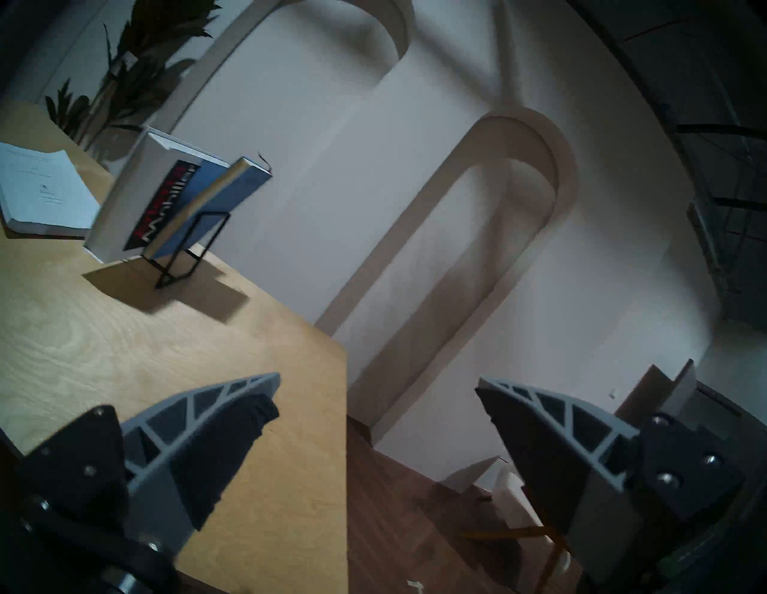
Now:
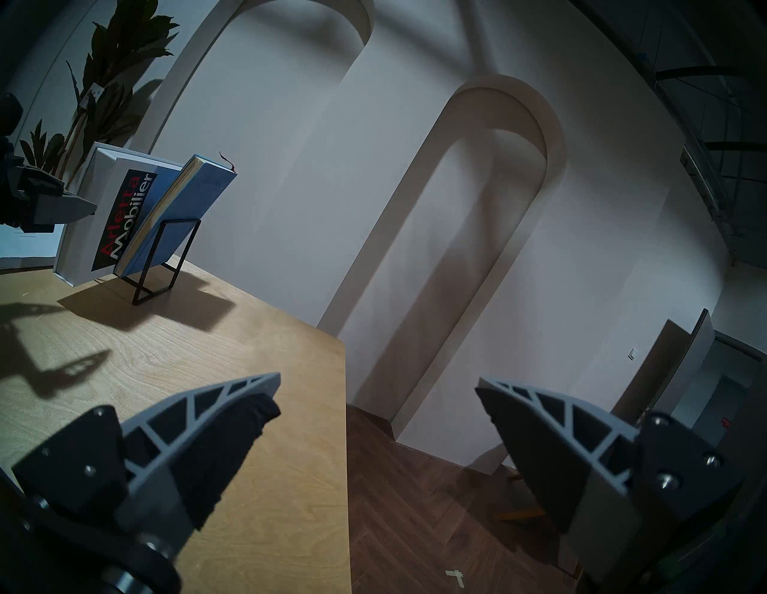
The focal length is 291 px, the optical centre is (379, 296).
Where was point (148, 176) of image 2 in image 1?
[192, 168]
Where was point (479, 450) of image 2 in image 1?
[452, 468]
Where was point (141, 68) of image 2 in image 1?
[177, 44]
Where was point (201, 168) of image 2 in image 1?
[247, 169]
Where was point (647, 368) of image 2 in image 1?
[626, 409]
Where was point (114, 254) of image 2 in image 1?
[146, 237]
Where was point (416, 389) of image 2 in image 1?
[400, 399]
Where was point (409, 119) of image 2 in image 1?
[431, 138]
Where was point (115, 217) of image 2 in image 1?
[155, 203]
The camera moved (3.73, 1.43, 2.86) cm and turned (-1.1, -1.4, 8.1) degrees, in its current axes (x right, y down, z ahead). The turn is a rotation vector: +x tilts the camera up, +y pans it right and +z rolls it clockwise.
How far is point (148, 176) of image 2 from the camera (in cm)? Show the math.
Same point in image 1: (192, 168)
Lens distortion: too large to triangulate
Estimated depth ≈ 33.5 cm
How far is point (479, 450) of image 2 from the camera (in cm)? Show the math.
Same point in image 1: (452, 468)
Lens distortion: too large to triangulate
Estimated depth ≈ 191.5 cm
